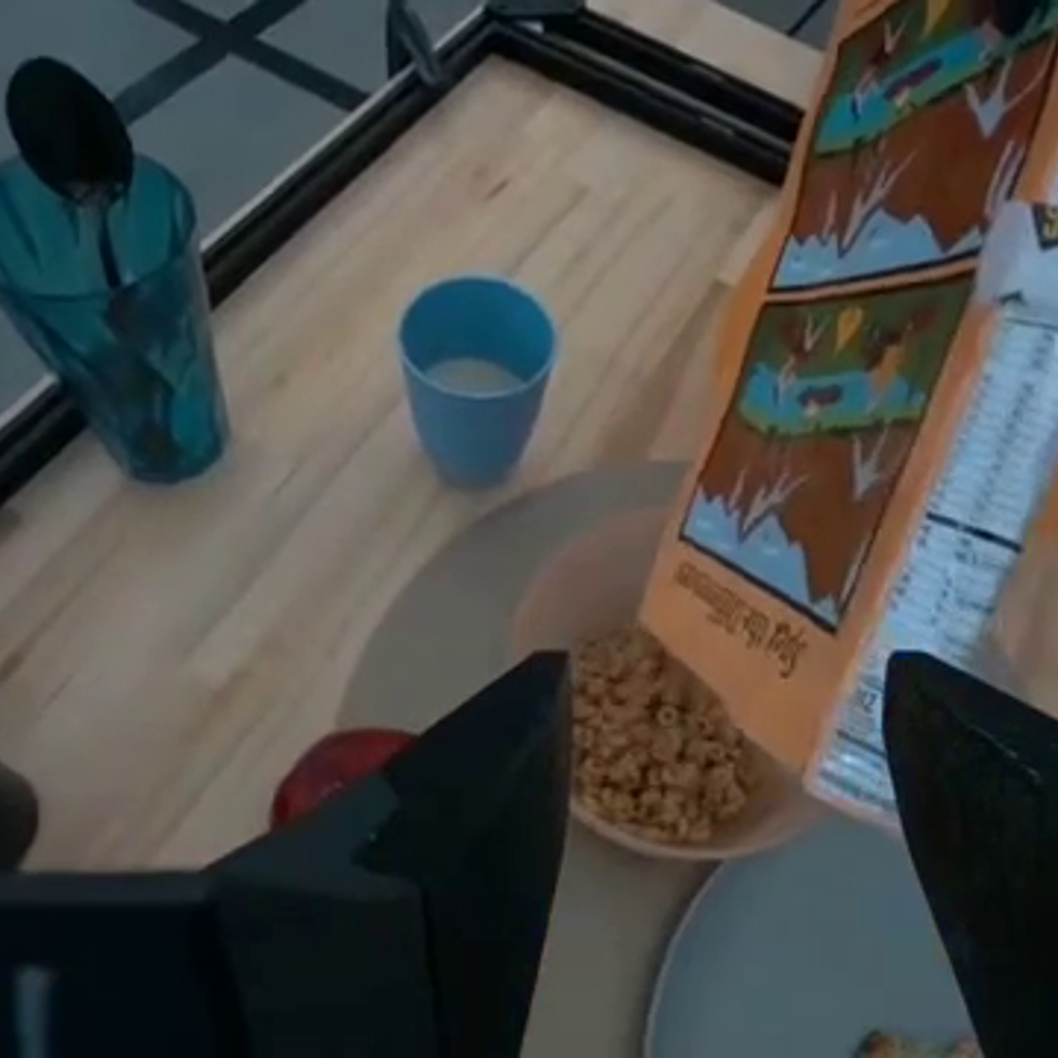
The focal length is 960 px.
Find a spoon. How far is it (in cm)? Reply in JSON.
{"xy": [66, 119], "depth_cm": 38.1}
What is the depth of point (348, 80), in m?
2.018
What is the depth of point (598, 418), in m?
0.584
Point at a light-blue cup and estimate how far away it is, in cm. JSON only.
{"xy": [477, 324], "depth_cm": 50.2}
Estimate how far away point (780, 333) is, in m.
0.366
